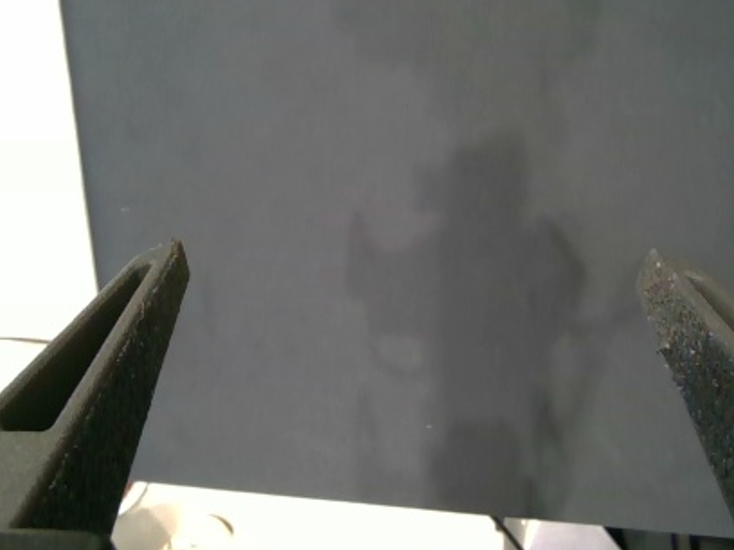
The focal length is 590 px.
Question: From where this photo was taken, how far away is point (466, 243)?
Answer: Depth: 34 centimeters.

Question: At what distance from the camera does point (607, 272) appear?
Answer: Somewhere near 33 centimeters.

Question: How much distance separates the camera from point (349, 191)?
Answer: Somewhere near 34 centimeters.

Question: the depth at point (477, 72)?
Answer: I'd estimate 32 centimeters.

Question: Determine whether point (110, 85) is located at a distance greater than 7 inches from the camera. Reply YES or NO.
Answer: YES.

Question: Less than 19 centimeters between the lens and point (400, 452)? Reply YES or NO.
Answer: NO.

